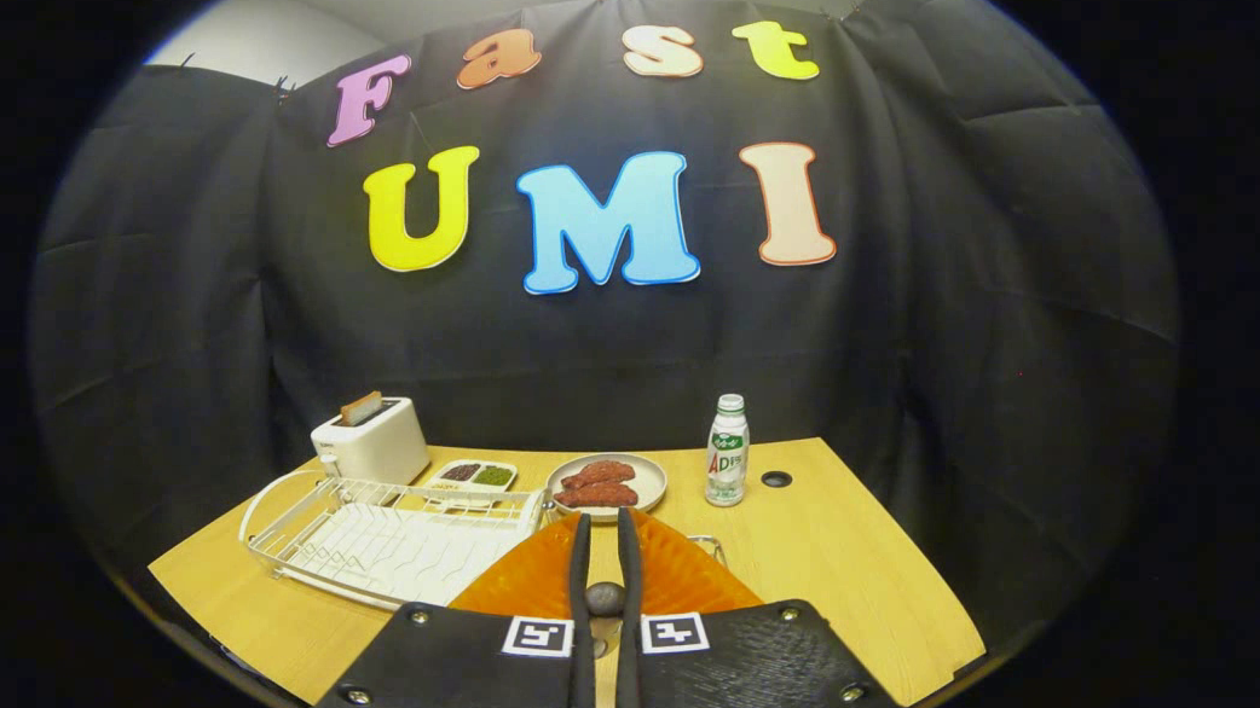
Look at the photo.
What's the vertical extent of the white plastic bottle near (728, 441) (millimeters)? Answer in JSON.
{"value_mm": 196}
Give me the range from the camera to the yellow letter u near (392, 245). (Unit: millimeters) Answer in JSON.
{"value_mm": 784}
